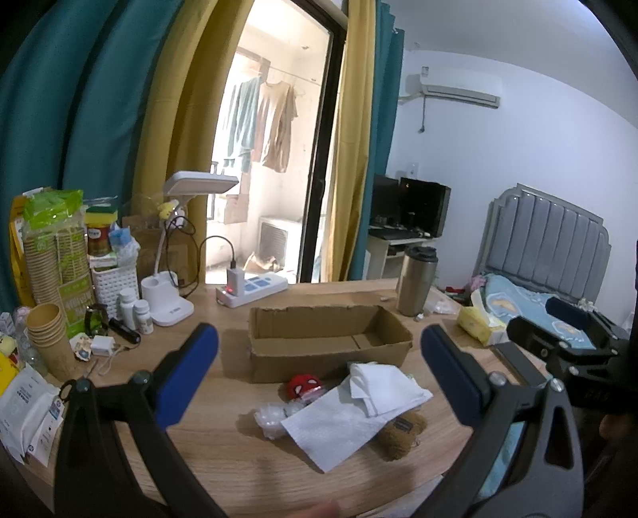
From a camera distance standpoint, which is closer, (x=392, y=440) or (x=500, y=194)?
(x=392, y=440)

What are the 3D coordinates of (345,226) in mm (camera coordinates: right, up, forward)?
(140, 159, 1226)

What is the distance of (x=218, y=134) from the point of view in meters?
1.65

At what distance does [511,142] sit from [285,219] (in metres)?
2.56

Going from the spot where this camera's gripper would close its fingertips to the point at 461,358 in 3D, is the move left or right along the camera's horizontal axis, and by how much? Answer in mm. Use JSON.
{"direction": "right", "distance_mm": 56}

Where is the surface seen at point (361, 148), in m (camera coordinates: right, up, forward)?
(0.228, 0.569, 1.169)

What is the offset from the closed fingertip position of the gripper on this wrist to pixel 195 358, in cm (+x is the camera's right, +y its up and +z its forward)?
(-5.0, -0.6, -4.6)

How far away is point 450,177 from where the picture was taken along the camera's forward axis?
195.2 cm

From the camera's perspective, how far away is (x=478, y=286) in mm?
1622

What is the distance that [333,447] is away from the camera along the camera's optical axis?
21.9 cm

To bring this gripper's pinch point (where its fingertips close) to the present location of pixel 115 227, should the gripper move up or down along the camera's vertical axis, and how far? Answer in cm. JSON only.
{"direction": "up", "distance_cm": 9.2}

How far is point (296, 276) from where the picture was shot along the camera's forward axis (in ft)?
5.33

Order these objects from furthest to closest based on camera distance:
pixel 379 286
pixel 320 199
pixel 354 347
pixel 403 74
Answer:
pixel 403 74, pixel 320 199, pixel 379 286, pixel 354 347

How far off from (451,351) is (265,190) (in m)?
2.67

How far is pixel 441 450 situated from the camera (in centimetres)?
22.0

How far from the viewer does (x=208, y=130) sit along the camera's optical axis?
55.8cm

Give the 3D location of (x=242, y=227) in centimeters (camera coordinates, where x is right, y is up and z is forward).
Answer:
(-85.9, 34.2, 270.6)

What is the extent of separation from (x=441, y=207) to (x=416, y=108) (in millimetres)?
1098

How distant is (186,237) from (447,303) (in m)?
0.71

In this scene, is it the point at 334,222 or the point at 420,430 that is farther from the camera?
the point at 334,222

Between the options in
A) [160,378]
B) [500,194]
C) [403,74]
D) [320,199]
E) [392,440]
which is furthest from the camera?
[403,74]

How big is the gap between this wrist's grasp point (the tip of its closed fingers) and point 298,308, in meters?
0.31

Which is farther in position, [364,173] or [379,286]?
[364,173]

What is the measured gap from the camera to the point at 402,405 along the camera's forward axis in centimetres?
26.7

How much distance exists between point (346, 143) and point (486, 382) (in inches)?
46.98

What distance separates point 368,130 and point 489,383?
51.92 inches

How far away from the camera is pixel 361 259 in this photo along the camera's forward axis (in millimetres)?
1423
